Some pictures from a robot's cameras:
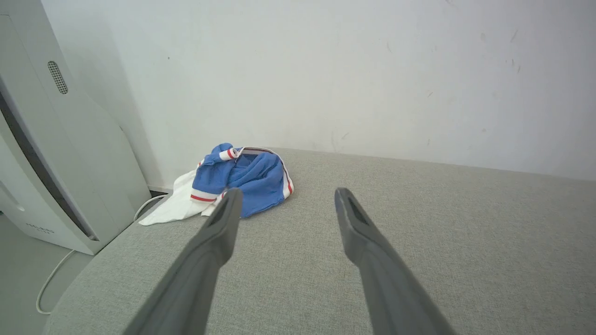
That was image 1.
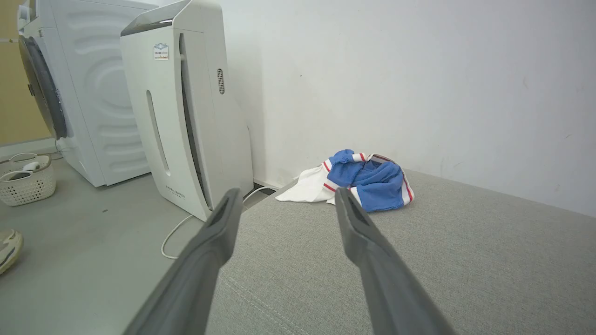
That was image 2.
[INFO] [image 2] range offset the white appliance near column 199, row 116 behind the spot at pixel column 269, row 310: 519 mm
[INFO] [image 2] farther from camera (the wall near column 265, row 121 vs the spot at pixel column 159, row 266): the wall near column 265, row 121
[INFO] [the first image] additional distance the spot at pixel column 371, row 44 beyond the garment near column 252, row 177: 207 mm
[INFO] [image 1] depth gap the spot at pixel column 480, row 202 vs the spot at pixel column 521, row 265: 101 mm
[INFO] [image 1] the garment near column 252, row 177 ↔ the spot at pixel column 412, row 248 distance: 239 mm
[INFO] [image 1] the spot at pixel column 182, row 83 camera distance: 749 mm
